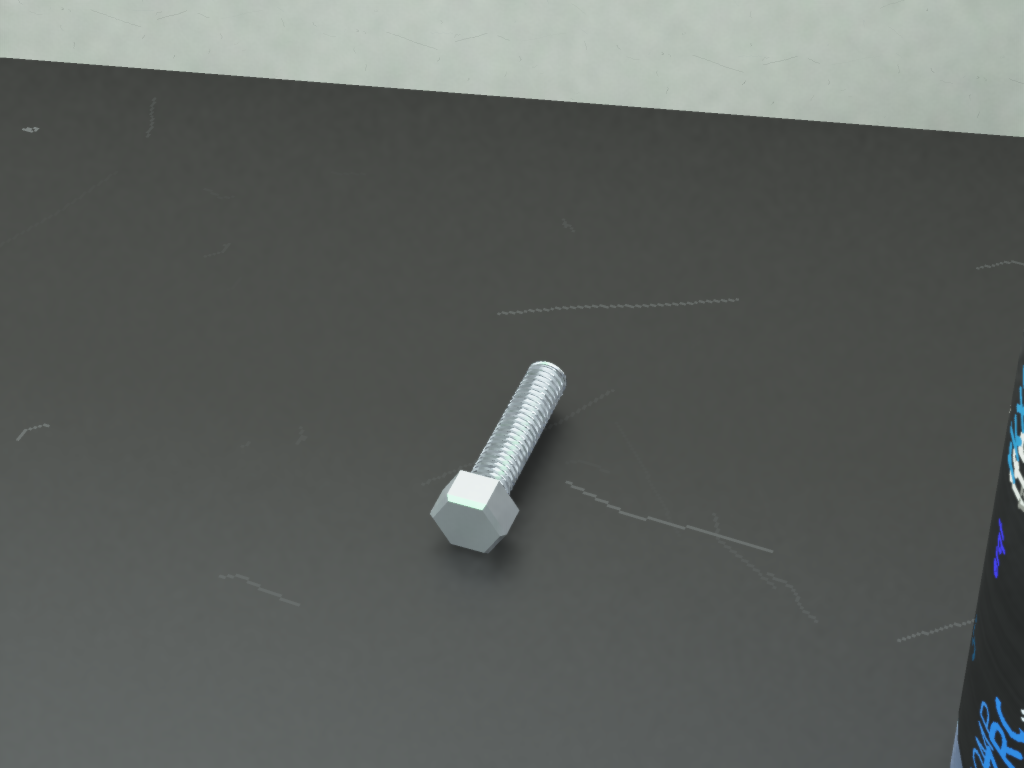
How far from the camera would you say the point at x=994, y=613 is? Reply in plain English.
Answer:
33.8 cm or so.
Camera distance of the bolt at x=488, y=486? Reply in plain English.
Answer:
41.3 cm or so.
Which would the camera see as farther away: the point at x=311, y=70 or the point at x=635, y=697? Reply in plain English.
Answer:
The point at x=311, y=70 is farther.
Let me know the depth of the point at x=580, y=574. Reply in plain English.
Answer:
Somewhere near 41.5 cm.
